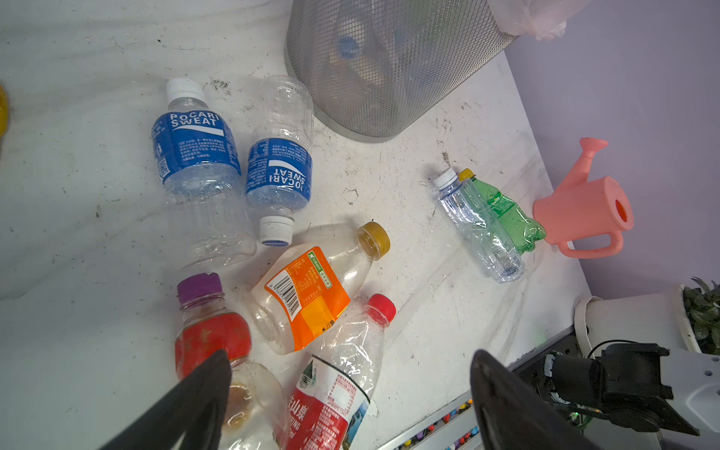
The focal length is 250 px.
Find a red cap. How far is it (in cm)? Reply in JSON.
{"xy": [381, 305], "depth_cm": 27.2}
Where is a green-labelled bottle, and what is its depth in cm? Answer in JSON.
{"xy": [523, 228], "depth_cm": 38.1}
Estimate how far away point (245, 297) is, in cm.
24.7
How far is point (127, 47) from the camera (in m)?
0.257
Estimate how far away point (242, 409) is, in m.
0.175
